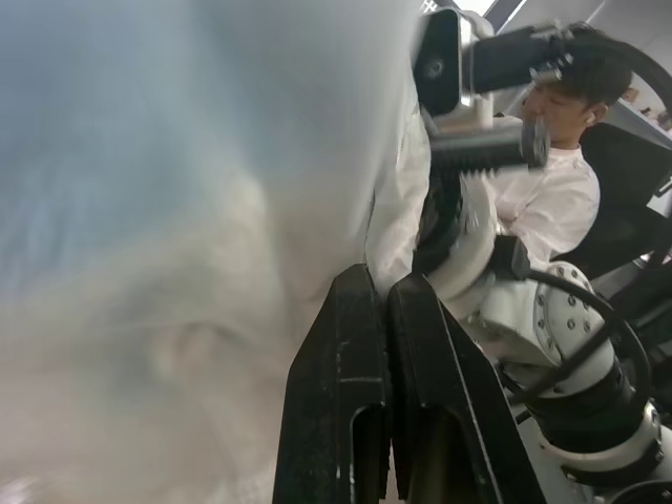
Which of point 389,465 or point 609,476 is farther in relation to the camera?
point 609,476

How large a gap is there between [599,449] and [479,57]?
0.216m

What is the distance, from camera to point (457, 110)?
0.443 ft

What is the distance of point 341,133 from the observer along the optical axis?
0.278 feet

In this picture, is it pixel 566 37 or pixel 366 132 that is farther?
pixel 566 37

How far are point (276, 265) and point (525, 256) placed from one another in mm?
128

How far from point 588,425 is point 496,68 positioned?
0.194 m

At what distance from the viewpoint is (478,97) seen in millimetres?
134

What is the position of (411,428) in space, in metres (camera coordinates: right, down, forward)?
(0.011, 0.026, 0.061)

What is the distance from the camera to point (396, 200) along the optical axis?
0.085m

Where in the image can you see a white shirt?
(558,201)

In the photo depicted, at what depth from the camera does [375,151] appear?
0.085m

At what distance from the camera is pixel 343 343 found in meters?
0.068

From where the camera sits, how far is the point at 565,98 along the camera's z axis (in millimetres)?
929

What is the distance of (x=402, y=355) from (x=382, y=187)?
0.116 feet

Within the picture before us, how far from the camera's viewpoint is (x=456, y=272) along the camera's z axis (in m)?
0.149

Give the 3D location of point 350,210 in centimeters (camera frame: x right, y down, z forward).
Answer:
(0.3, -0.9, 8.7)

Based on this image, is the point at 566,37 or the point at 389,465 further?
the point at 566,37
